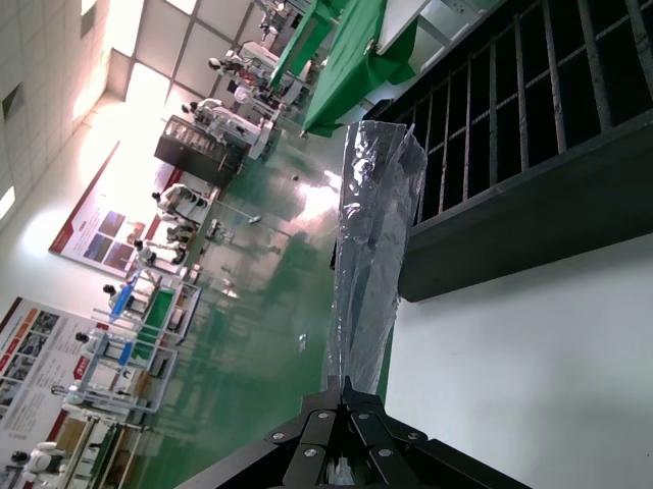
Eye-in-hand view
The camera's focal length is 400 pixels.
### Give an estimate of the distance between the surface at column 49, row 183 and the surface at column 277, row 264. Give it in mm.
5219 mm.

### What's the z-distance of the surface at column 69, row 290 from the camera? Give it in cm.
644.4 cm.

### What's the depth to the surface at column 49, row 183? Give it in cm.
670.1 cm.

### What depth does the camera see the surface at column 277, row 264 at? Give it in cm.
383.3 cm.

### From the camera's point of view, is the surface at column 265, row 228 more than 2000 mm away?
Yes.

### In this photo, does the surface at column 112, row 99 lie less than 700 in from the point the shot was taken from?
Yes.

